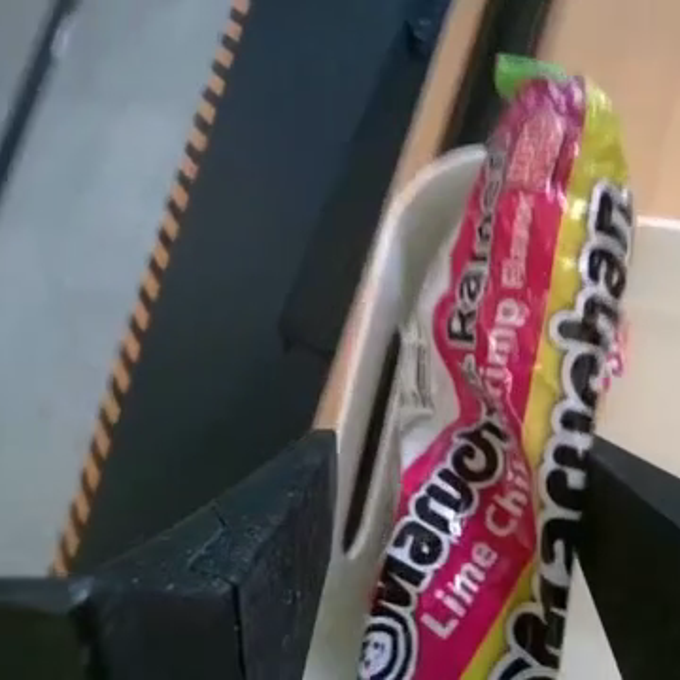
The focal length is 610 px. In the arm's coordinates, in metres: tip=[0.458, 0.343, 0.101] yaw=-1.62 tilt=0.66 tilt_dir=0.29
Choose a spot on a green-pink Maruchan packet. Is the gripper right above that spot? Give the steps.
Green-pink Maruchan packet: at (509, 378)
Where the gripper would land: (447, 453)
Offset right in the image ≈ 0.012 m
Offset up in the image ≈ 0.012 m
Image right, in the arm's axes = (cos(yaw), sin(yaw)) = (cos(-1.62), sin(-1.62)) = (-0.049, -0.999)
Image up, in the arm's axes = (-sin(yaw), cos(yaw)) = (0.999, -0.049)
Move = offset right * image right + offset up * image up = 0.012 * (-0.049, -0.999) + 0.012 * (0.999, -0.049) = (0.011, -0.013) m
Goal = tip + move = (0.458, 0.343) + (0.011, -0.013) = (0.469, 0.330) m
Length of the move = sqrt(0.011^2 + (-0.013)^2) = 0.017 m
Lined up (within 0.02 m)? 0.017 < 0.02, so yes
